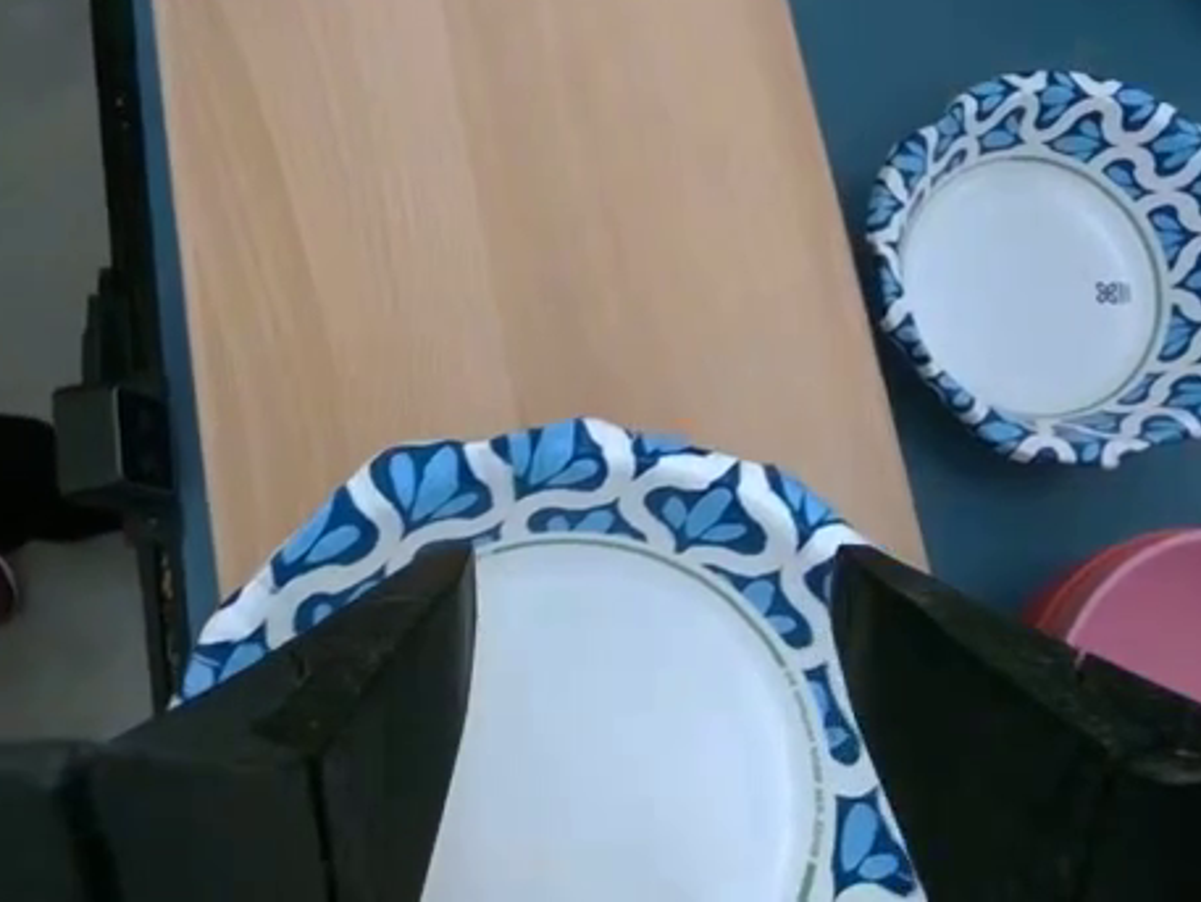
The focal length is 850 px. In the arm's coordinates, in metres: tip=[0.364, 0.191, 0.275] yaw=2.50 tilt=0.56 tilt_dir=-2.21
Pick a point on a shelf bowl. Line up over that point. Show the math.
Shelf bowl: pixel (597, 614)
Spot straight below the gripper: (626, 593)
Error right in the image ≈ -0.007 m
Error up in the image ≈ -0.005 m
Image right, in the arm's axes = (cos(yaw), sin(yaw)) = (cos(2.50), sin(2.50)) = (-0.801, 0.598)
Image up, in the arm's axes = (-sin(yaw), cos(yaw)) = (-0.598, -0.801)
Move = error right * image right + error up * image up = -0.007 * (-0.801, 0.598) + (-0.005) * (-0.598, -0.801) = (0.009, 0.000) m
Goal = tip + move = (0.364, 0.191) + (0.009, 0.000) = (0.373, 0.191) m
Length of the move = sqrt(0.009^2 + 0.000^2) = 0.009 m
Lined up before the move (within 0.02 m)? 0.009 < 0.02, so yes
